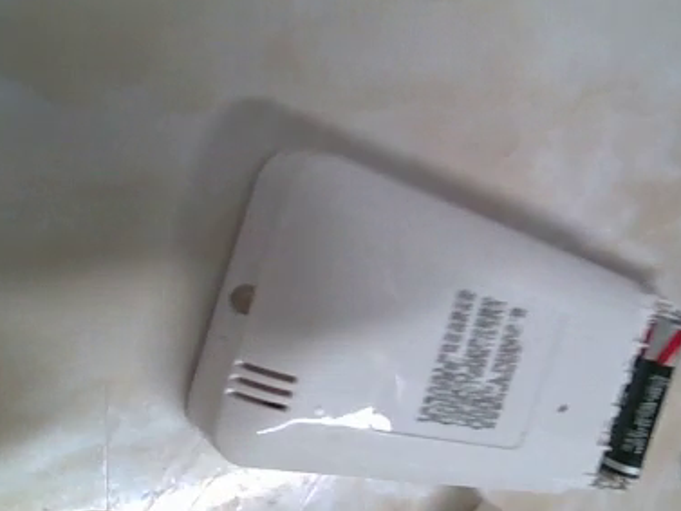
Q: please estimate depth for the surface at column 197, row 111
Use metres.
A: 0.116 metres.
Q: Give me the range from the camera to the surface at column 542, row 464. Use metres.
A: 0.151 metres.
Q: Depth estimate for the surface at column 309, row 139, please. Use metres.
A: 0.127 metres.
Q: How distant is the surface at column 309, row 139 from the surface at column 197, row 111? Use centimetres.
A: 2.1 centimetres.
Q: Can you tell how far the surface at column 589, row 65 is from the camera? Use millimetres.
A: 162 millimetres.
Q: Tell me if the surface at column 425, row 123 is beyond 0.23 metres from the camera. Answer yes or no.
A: No.
